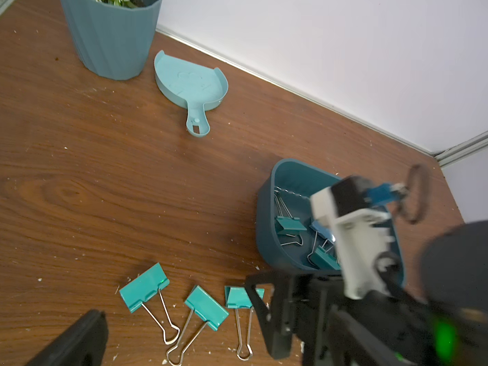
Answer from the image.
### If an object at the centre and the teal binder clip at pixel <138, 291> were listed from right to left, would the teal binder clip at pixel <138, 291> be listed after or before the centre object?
after

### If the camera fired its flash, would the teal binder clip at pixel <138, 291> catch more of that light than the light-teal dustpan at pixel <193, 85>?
yes

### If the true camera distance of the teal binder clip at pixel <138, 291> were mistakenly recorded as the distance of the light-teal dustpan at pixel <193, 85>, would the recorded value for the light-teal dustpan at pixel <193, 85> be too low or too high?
too low

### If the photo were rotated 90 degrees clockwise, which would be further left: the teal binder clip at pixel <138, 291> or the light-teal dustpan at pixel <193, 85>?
the teal binder clip

